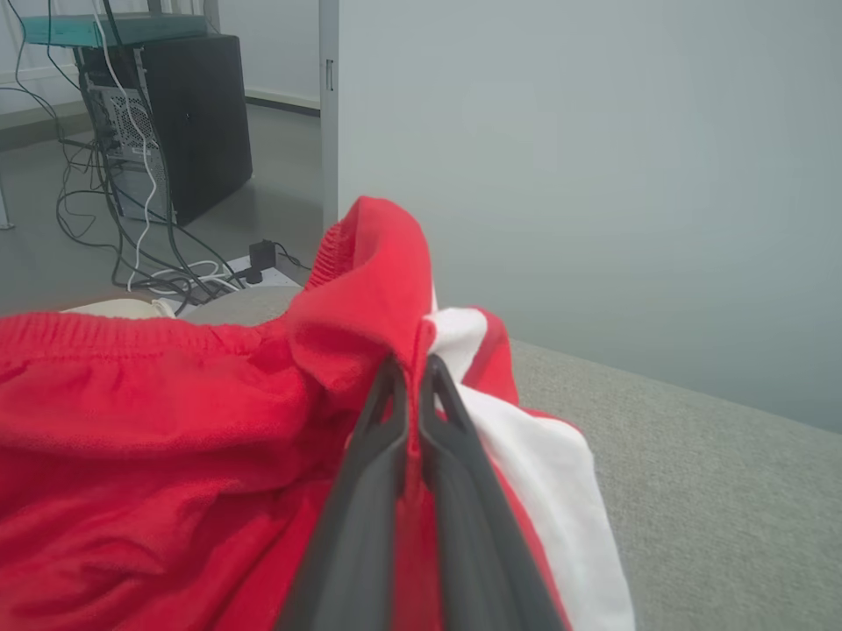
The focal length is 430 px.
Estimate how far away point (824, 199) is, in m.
0.424
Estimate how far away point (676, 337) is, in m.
0.563
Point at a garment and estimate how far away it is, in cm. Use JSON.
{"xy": [83, 537], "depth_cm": 13.2}
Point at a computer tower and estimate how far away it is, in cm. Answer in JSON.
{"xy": [181, 71], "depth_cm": 108.1}
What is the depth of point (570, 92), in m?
0.459
